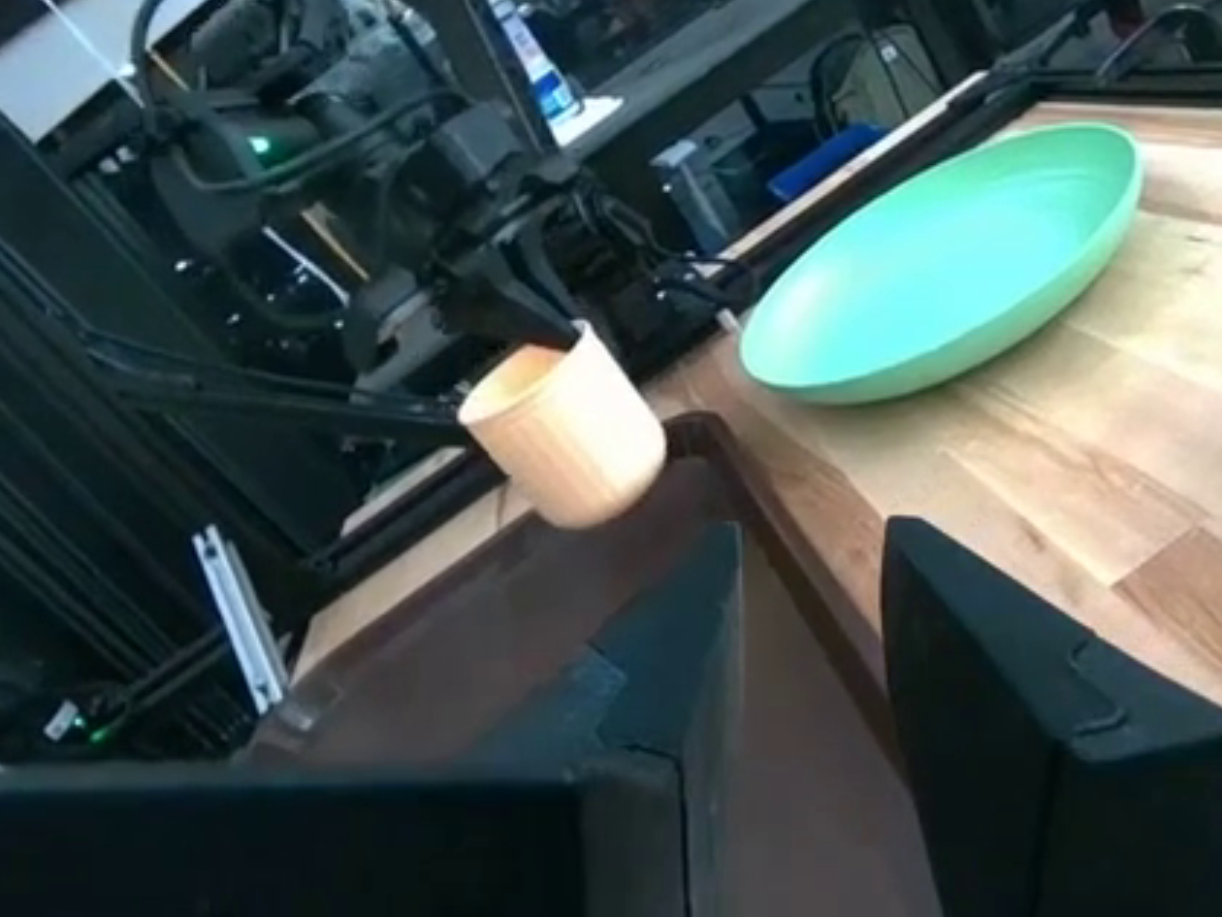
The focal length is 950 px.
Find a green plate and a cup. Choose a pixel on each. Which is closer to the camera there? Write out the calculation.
Green plate: pixel (967, 257), depth: about 59.7 cm
Cup: pixel (560, 420), depth: about 48.1 cm
Depths: 48.1 < 59.7
Closer to the camera: cup
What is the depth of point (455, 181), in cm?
49.0
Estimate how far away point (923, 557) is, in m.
0.091
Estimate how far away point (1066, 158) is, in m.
0.563
